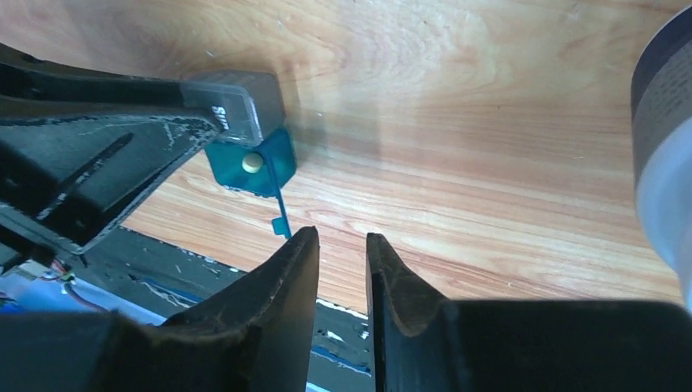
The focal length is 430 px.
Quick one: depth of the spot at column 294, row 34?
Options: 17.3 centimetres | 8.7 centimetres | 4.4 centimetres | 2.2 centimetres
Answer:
17.3 centimetres
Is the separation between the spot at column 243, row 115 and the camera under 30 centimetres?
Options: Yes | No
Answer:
Yes
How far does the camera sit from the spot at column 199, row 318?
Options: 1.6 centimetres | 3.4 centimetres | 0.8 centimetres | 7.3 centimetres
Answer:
7.3 centimetres
